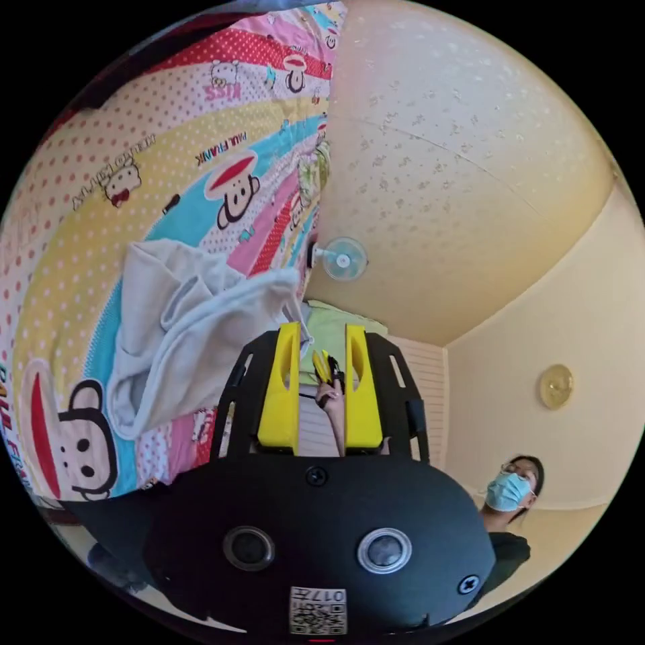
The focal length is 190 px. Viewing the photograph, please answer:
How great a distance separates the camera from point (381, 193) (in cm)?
116.6

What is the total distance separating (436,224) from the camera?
126.5 cm

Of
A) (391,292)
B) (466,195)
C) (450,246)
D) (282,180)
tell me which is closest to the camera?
(282,180)

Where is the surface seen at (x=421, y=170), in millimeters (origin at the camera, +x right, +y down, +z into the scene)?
(665, -1100, 926)

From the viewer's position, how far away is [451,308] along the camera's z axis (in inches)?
81.98

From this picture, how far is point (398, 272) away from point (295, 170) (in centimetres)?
145.4

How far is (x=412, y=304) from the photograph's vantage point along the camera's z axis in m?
2.203

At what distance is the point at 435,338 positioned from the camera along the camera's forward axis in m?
2.801

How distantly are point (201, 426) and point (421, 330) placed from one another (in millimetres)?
2917

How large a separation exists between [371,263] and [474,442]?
8.742 feet

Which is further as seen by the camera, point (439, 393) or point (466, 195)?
point (439, 393)

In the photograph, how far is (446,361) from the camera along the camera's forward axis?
2.811m

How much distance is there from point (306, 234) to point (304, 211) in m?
0.250

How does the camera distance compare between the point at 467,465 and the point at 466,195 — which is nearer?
the point at 466,195

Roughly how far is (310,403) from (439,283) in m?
2.207

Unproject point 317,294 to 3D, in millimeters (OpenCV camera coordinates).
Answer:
(-104, -457, 2412)

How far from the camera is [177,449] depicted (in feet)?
0.941

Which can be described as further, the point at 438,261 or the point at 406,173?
the point at 438,261

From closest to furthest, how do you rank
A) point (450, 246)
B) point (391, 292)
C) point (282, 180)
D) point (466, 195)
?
point (282, 180), point (466, 195), point (450, 246), point (391, 292)

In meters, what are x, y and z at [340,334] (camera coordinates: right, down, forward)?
(0.198, 0.054, 2.405)

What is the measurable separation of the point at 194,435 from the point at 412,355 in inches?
119.10

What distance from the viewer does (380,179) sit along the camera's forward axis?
3.486ft

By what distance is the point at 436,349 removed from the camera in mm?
2942
